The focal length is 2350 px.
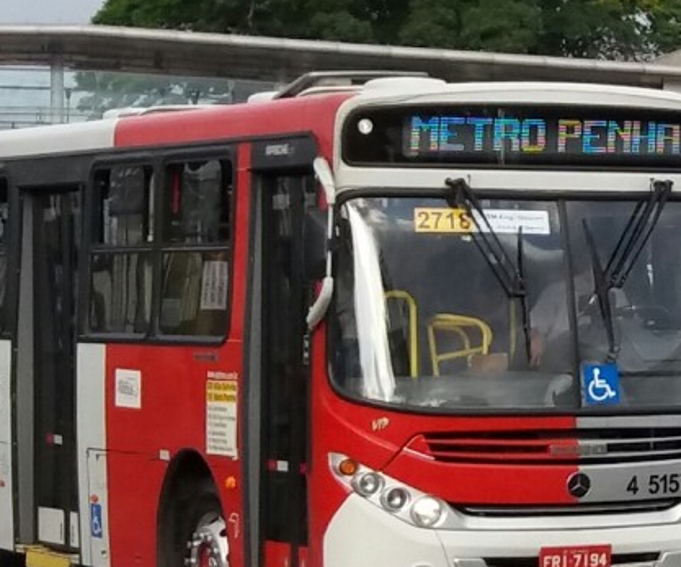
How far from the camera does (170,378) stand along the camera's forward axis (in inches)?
499

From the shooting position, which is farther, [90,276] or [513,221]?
[90,276]

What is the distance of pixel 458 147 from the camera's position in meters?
11.5

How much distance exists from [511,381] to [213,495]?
1.97 metres

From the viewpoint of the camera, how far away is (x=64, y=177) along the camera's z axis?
14069 mm

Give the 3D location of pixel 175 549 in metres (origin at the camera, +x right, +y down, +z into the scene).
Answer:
(-0.90, 1.45, 12.76)

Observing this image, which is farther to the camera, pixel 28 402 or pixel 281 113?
pixel 28 402

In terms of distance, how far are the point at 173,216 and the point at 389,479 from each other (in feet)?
8.17

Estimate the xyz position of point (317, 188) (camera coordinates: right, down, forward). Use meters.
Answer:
(-0.11, -0.46, 11.52)

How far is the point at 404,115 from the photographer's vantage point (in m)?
11.4

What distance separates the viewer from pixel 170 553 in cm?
1276

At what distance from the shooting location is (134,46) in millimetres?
67803

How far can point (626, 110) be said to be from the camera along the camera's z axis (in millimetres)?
11874

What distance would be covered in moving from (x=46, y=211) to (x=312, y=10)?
63.8 metres

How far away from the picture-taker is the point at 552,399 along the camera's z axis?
11.2 m

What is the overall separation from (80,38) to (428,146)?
2242 inches

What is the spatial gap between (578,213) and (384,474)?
1659mm

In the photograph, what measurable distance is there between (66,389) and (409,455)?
144 inches

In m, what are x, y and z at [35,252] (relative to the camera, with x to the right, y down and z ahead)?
(-1.89, -0.19, 14.53)

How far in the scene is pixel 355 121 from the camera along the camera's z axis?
11395 millimetres

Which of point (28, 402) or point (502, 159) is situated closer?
point (502, 159)
